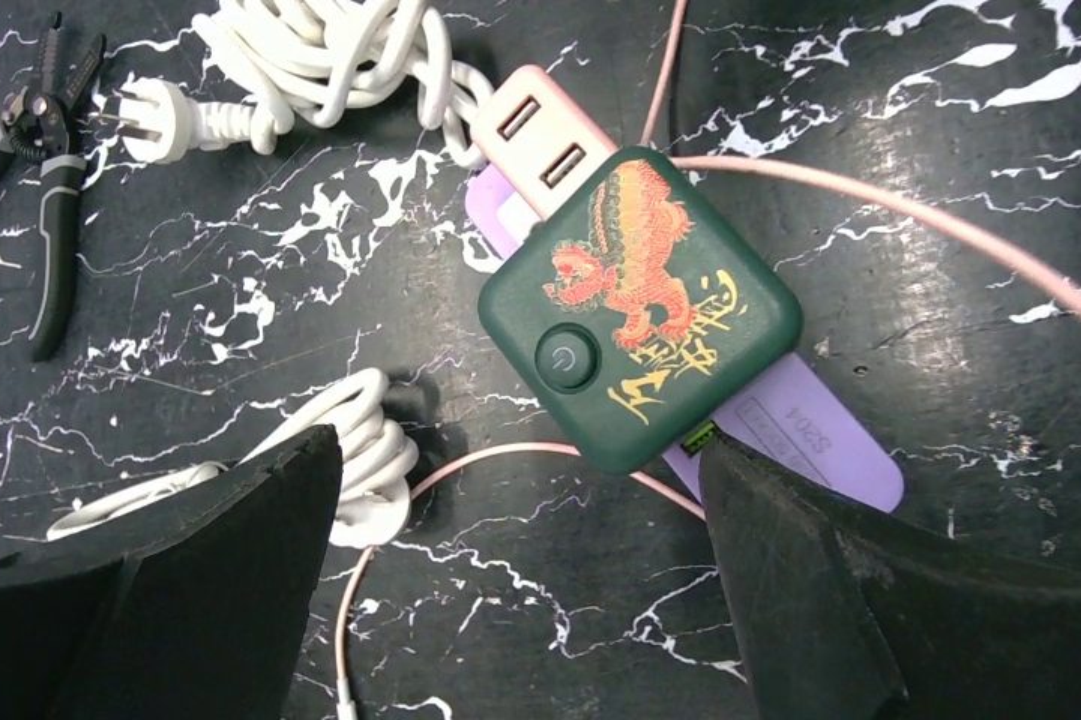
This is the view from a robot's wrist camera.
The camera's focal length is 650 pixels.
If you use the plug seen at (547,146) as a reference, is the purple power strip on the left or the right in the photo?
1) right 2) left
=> 1
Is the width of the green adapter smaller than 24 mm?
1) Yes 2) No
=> 2
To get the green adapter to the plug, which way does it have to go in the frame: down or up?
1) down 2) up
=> 2
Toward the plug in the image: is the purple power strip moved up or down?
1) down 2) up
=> 2
